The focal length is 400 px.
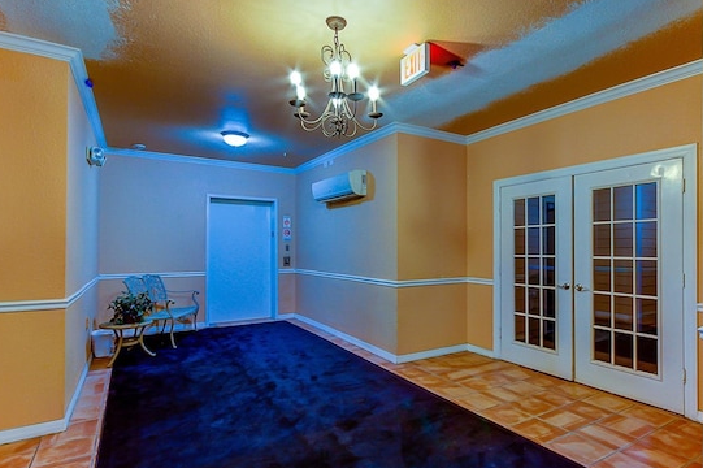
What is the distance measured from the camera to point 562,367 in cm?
360

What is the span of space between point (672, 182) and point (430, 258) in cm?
228

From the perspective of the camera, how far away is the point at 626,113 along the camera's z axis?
309cm

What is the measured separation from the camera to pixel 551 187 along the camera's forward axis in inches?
146

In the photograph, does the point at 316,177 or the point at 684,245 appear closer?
the point at 684,245

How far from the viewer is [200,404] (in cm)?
325

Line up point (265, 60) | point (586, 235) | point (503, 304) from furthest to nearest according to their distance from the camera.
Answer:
point (503, 304) > point (586, 235) > point (265, 60)

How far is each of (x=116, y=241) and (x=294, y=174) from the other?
8.88 ft

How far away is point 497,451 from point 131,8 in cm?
327

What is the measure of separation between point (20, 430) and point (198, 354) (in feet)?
6.49

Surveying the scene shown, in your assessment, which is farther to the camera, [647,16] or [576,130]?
[576,130]

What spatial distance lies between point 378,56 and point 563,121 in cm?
201

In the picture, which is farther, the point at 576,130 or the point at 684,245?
the point at 576,130

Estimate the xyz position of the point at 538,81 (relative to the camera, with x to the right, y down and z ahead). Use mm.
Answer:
(1462, -1189, 3018)

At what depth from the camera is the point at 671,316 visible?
9.32 feet

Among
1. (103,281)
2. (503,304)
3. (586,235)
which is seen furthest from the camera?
(103,281)

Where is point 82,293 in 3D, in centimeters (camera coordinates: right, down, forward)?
(-235, 52, 367)

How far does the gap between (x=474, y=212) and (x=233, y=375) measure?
3.11 m

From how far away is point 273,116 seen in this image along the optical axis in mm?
3943

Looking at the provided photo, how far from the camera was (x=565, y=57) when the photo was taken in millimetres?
2634

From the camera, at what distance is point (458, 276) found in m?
4.61

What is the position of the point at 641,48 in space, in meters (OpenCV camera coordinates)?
(1.89, -1.20, 2.48)

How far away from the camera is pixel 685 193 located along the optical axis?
274 cm
